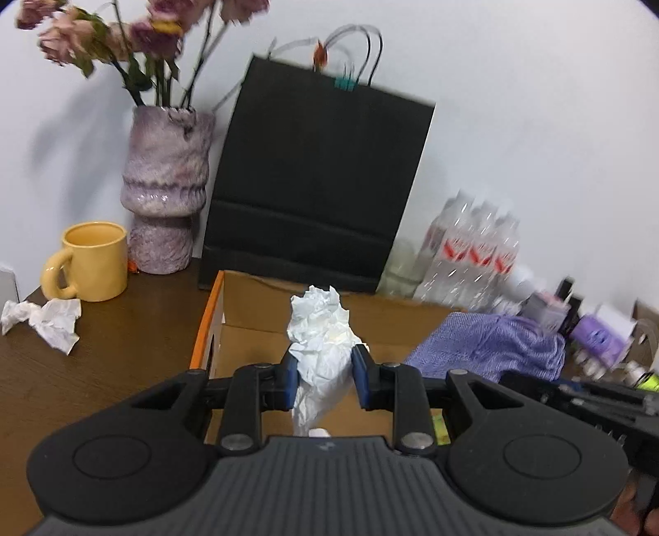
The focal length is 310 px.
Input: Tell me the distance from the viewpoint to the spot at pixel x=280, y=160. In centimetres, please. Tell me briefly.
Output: 36.7 centimeters, roughly.
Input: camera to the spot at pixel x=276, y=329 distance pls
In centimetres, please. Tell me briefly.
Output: Estimated at 36.7 centimeters.
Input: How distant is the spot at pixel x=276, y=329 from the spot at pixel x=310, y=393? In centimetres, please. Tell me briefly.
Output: Roughly 24.7 centimeters.
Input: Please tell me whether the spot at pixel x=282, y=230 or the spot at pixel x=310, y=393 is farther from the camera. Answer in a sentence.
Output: The spot at pixel x=282, y=230 lies farther out.
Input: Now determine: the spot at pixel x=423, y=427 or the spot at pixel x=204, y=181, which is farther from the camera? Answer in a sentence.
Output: I'd go with the spot at pixel x=204, y=181.
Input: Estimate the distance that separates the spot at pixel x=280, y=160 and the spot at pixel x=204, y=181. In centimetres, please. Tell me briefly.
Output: About 11.9 centimeters apart.
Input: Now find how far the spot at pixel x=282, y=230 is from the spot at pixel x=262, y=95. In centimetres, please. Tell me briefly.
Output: roughly 18.1 centimeters
